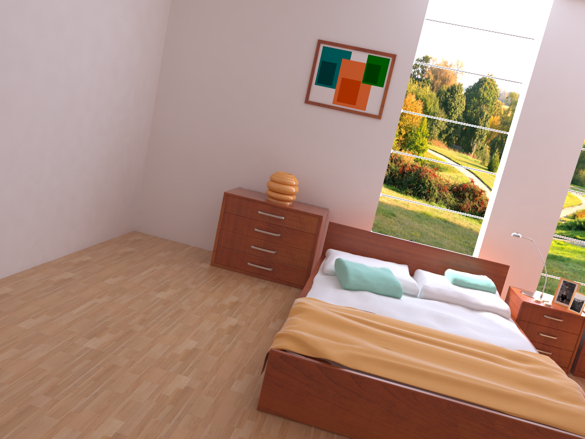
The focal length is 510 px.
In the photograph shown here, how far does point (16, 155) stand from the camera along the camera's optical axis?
2903mm

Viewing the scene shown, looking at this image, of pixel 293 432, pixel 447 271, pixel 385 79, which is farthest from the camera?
pixel 385 79

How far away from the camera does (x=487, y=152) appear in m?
5.98

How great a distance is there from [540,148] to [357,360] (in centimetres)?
266

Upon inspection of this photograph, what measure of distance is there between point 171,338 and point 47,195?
1.33m

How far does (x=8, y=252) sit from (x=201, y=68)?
2172 millimetres

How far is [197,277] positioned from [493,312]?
6.90 feet

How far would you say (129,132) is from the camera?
4.14 metres

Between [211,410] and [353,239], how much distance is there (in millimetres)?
2158

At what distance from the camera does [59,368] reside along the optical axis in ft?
7.37

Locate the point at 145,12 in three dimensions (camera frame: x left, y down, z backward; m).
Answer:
(1.14, -1.60, -3.93)

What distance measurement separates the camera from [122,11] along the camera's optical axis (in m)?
3.61

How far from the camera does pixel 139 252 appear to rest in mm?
4063

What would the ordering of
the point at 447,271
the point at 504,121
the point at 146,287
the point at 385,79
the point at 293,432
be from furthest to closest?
the point at 504,121 → the point at 385,79 → the point at 447,271 → the point at 146,287 → the point at 293,432

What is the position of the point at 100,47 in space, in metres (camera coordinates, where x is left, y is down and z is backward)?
(1.31, -1.17, -3.45)

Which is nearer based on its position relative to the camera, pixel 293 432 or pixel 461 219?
pixel 293 432

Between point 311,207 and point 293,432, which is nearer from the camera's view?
point 293,432

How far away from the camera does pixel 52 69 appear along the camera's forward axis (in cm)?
303

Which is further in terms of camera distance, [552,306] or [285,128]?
[285,128]

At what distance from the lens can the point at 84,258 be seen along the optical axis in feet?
12.0

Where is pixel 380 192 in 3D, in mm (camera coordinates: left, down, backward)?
(-730, -226, -4220)

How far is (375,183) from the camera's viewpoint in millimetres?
4218

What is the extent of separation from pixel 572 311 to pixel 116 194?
353 centimetres
